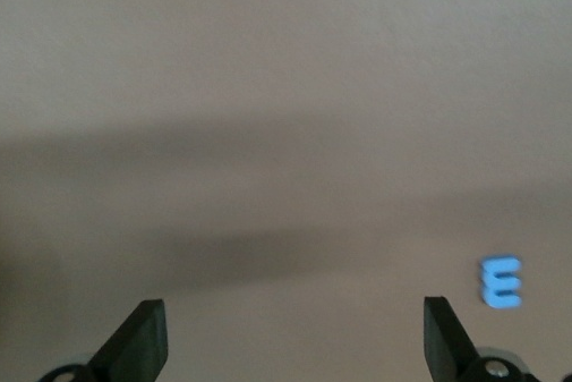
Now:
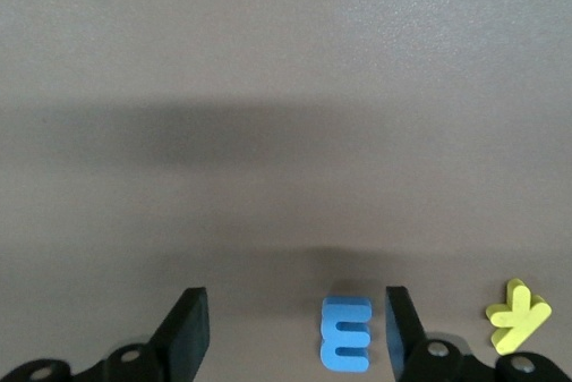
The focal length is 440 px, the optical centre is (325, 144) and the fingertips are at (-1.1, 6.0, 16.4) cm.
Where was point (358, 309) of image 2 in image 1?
[508, 262]
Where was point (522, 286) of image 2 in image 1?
out of view
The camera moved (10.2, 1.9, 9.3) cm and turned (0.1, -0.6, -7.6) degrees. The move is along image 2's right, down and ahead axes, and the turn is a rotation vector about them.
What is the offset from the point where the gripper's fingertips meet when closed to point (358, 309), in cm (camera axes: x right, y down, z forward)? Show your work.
In image 1: (508, 262)
Lens distortion: small
Without the rotation = (508, 262) rotated by (-0.1, 0.6, 7.6) degrees = (496, 287)
Disparity in x = 496 − 358 = 138 px
Pixels from centre = 496 − 325 = 171 px
Depth = (focal length × move right − pixels from centre × move ahead) ÷ disparity = (440 × 10.2 − 171 × 9.3) ÷ 138 = (4488 − 1590.3) ÷ 138 = 2897.7 ÷ 138 = 21.0 cm
Right of the camera = (x − centre x) × depth ÷ focal length = (358 − 325) × 21.0 ÷ 440 = 1.6 cm
Down from the camera = (y − centre y) × depth ÷ focal length = (309 − 144) × 21.0 ÷ 440 = 7.9 cm
Offset = (right, down, depth) − fingertips = (1.6, 7.9, 21.0) − (-1.1, 6.0, 16.4) = (2.7, 1.9, 4.6) cm
Would closing now pinch that exact spot? no
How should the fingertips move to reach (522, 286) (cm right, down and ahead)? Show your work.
In image 1: out of view, so can't triangulate
Depth by eye ≈ 20.2 cm
Right of the camera ≈ 9.2 cm
Down from the camera ≈ 6.6 cm
Offset = (right, down, depth) − fingertips = (9.2, 6.6, 20.2) − (-1.1, 6.0, 16.4) = (10.3, 0.6, 3.8) cm
Would closing now pinch that exact spot? no
